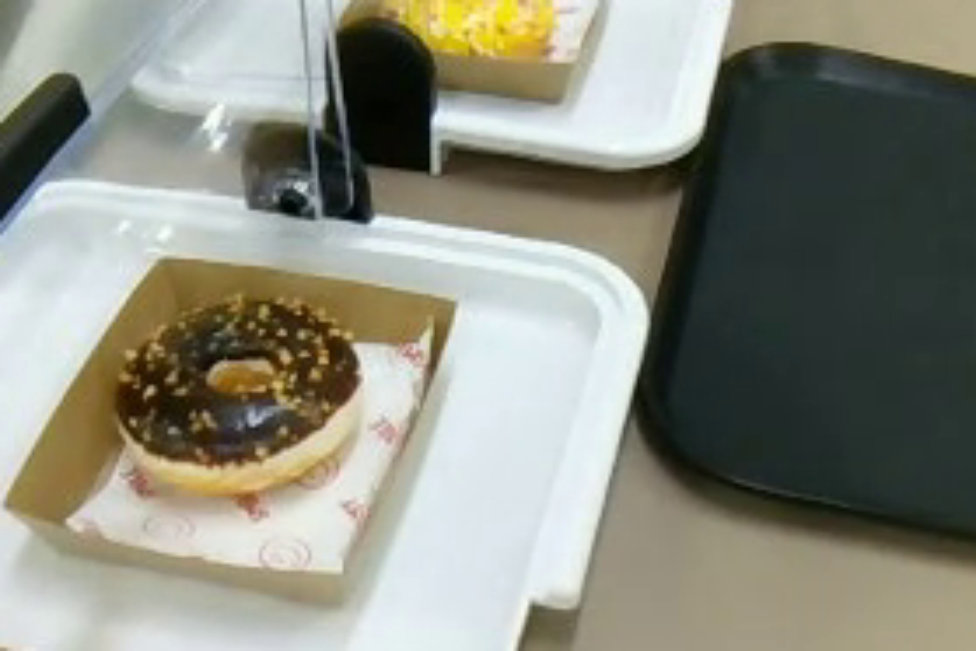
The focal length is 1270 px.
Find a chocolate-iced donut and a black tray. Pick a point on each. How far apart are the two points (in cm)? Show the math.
Chocolate-iced donut: at (243, 393), depth ≈ 46.0 cm
Black tray: at (935, 295), depth ≈ 55.4 cm
Difference in the image plane ≈ 29.8 cm
Depth difference = 55.4 - 46.0 = 9.4 cm
Total distance = √(difference in the image plane² + depth difference²) = √(29.8² + 9.4²) = 31.2 cm
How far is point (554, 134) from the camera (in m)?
0.590
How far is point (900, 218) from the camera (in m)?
0.592
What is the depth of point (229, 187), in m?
0.596
